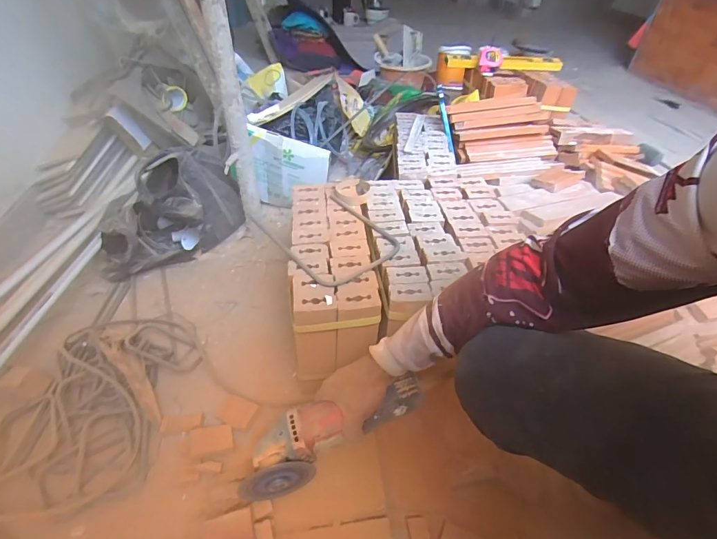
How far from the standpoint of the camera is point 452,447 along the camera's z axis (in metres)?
0.623

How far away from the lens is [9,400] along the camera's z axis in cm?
64.5

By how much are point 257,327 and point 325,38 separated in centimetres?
177.7

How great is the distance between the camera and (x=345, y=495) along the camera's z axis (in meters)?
0.577

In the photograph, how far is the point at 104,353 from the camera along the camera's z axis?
25.27 inches

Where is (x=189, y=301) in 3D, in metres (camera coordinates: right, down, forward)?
(-0.365, 0.069, 0.836)

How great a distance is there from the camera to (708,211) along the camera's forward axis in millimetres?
253

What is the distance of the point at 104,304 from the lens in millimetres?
833

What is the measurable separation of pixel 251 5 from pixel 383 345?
202.2cm

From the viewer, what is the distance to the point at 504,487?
1.928ft

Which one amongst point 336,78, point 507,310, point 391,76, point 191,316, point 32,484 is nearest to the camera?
point 507,310

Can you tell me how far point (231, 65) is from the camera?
2.464 feet

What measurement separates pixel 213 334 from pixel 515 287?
1.975 ft

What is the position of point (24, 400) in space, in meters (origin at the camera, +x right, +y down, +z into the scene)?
(-0.554, 0.216, 0.645)

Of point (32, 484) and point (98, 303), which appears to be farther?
point (98, 303)

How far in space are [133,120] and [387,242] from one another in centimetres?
86.7

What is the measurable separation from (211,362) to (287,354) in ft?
0.461

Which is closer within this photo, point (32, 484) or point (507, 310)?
point (507, 310)

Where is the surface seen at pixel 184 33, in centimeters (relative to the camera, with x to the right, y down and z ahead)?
(-46.1, -62.4, 102.1)

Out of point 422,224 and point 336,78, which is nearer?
point 422,224

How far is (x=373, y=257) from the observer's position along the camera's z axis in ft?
2.113

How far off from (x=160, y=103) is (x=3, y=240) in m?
0.545

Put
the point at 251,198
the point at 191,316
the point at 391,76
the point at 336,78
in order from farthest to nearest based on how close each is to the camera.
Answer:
the point at 391,76
the point at 336,78
the point at 251,198
the point at 191,316
